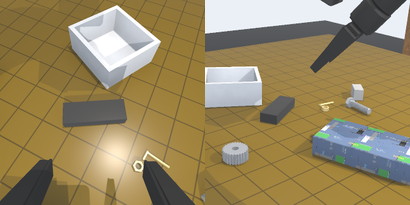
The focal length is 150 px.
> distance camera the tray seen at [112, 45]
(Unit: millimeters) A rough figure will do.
295 millimeters
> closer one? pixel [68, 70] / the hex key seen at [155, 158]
the hex key seen at [155, 158]
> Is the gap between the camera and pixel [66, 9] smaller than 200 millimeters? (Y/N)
N
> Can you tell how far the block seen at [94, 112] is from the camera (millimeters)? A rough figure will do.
215 millimeters
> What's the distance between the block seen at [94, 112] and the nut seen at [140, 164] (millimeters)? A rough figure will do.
94 millimeters
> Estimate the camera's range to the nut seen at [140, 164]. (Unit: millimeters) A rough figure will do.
201 millimeters
